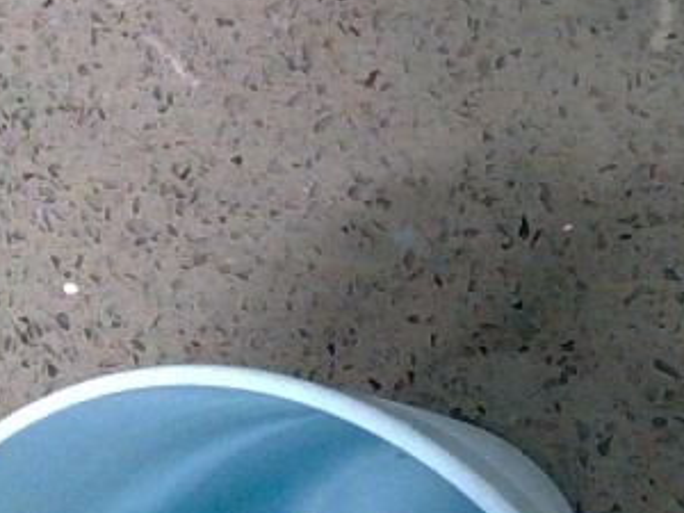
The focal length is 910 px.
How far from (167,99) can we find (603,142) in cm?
8.0

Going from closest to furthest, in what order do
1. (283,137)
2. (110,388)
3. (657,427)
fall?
(110,388) < (657,427) < (283,137)

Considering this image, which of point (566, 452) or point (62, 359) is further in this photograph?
point (62, 359)

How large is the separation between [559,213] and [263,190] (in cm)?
5.2

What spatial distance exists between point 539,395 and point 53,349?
9.3 cm

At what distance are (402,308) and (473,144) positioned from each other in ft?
0.10

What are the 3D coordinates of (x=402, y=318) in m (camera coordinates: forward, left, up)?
(0.154, -0.010, -0.011)

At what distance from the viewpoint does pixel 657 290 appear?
0.14 meters

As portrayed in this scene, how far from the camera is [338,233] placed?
0.523 ft

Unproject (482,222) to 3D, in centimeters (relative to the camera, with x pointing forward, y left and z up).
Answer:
(15.2, -2.3, 0.6)

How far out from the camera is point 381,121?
159 millimetres

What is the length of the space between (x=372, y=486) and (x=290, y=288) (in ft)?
0.12

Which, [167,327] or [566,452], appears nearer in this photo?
[566,452]

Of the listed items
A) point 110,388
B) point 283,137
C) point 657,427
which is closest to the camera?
point 110,388

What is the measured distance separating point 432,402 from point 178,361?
48 millimetres

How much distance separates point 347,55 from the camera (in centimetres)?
16.3

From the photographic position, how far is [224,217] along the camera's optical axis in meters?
0.17

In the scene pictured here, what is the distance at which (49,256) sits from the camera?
0.18m

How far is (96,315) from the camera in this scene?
173 millimetres

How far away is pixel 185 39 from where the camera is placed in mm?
174

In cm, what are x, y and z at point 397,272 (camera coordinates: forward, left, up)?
(15.5, -1.0, -0.3)

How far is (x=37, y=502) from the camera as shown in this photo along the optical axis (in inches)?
3.71

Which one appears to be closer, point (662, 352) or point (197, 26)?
point (662, 352)
